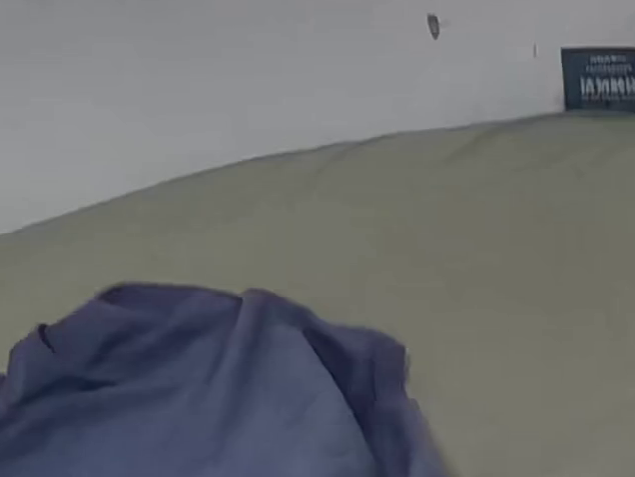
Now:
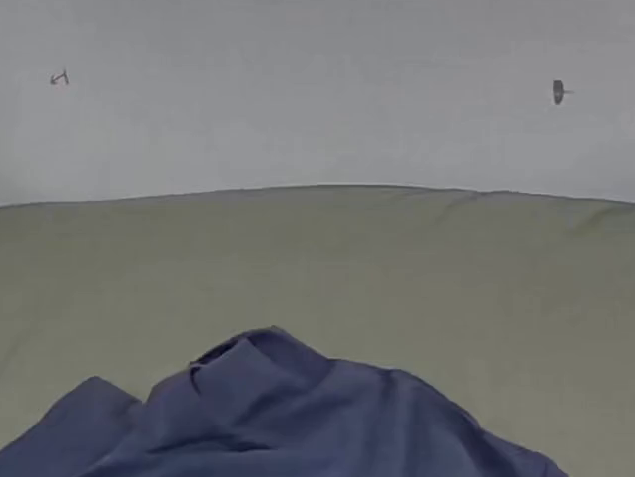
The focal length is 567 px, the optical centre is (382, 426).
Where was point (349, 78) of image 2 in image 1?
[226, 59]
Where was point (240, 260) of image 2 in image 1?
[130, 247]
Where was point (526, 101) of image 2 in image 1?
[403, 42]
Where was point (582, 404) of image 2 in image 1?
[447, 294]
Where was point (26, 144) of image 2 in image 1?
out of view
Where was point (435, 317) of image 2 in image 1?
[305, 250]
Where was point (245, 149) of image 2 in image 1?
[142, 150]
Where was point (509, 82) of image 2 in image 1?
[382, 28]
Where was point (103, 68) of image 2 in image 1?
out of view
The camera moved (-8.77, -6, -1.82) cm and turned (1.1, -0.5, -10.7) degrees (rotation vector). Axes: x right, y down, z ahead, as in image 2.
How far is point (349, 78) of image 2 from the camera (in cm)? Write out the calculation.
Same point in image 1: (226, 59)
Lens distortion: too large to triangulate
Depth ≈ 88.1 cm
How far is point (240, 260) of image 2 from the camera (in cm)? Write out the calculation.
Same point in image 1: (130, 247)
Lens distortion: too large to triangulate
Depth ≈ 66.4 cm
